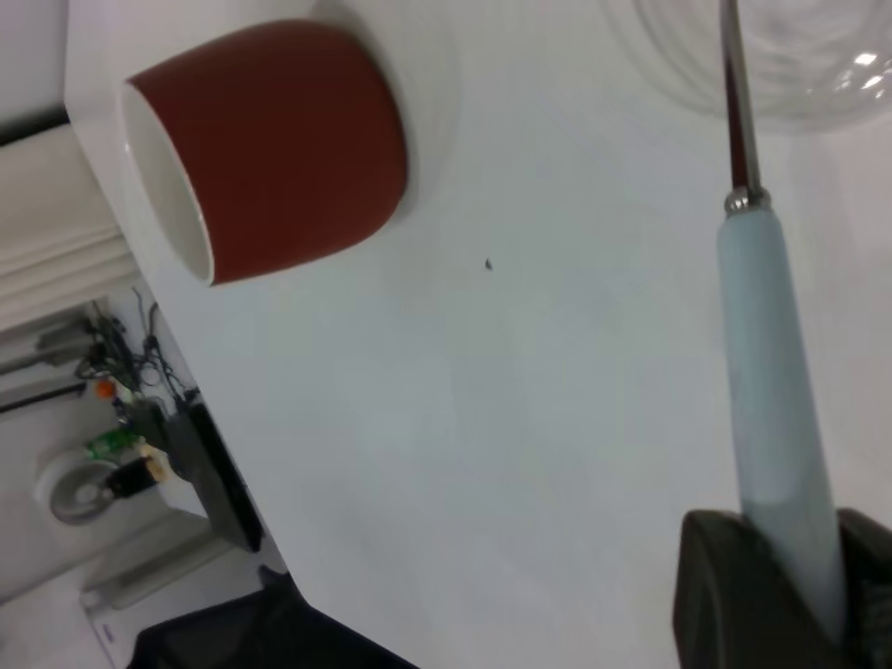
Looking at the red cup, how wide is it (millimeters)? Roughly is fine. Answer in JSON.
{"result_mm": 113}
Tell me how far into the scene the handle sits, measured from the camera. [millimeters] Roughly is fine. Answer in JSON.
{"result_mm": 115}
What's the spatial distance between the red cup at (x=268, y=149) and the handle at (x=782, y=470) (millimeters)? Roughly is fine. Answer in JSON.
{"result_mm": 235}
